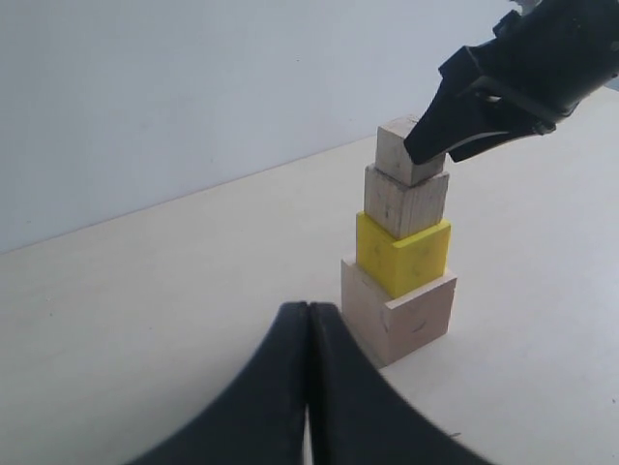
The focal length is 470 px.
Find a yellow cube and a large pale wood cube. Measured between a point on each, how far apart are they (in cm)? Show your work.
Yellow cube: pixel (402, 265), depth ≈ 37.5 cm
Large pale wood cube: pixel (404, 210), depth ≈ 35.2 cm
Offset in the image plane ≈ 4.4 cm
Depth offset = 37.5 - 35.2 = 2.3 cm
Straight-line distance = √(offset in the image plane² + depth offset²) = √(4.4² + 2.3²) = 5.0 cm
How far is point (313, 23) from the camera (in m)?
0.62
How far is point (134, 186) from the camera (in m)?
0.61
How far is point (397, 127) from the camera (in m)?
0.35
